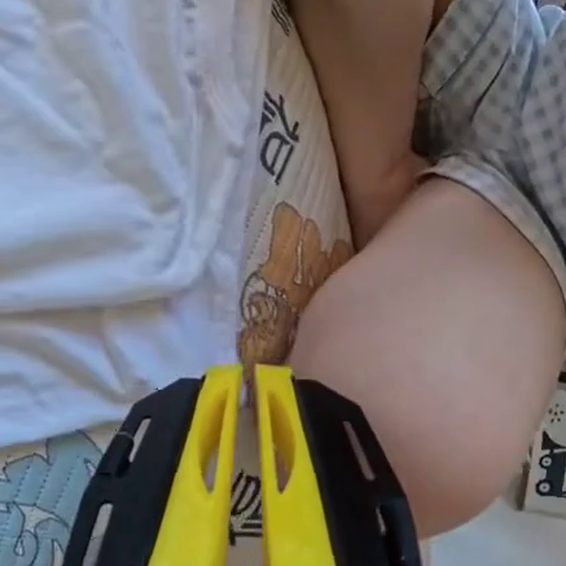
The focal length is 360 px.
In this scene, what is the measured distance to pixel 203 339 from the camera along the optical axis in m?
0.246

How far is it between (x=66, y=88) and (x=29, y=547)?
0.947 feet

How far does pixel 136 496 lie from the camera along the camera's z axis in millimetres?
64

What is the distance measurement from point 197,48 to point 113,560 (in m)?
0.275

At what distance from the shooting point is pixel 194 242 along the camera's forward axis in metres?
0.233

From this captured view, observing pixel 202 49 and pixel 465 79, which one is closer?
pixel 202 49

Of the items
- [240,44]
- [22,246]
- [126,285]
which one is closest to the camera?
[22,246]

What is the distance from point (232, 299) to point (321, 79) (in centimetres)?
23.4

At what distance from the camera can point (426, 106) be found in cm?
37.6

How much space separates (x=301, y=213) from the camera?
0.308 m

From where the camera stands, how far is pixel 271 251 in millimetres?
287

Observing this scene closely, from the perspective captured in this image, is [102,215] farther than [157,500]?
Yes

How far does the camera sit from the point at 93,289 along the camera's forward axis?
0.190 m

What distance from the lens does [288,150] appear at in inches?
11.48

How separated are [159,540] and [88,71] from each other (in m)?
0.228

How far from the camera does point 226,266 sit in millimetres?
252

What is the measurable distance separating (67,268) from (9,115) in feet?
0.300

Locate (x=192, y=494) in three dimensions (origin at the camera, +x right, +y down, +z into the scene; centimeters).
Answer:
(-1.9, 4.5, 6.7)

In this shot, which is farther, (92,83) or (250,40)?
(250,40)

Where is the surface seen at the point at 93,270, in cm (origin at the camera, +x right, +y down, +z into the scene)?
(-10.6, -1.1, 18.9)

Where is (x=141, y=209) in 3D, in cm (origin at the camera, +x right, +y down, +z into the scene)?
(-8.3, -4.6, 20.7)

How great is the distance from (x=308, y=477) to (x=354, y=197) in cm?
32.9

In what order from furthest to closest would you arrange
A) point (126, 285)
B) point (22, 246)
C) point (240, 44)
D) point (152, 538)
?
point (240, 44)
point (126, 285)
point (22, 246)
point (152, 538)
